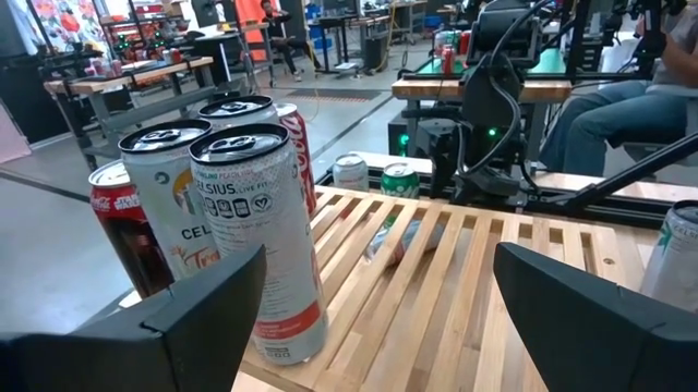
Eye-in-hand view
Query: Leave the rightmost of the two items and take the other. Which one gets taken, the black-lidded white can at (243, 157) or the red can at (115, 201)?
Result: The red can.
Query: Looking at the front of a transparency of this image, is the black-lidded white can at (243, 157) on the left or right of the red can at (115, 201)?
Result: Right.
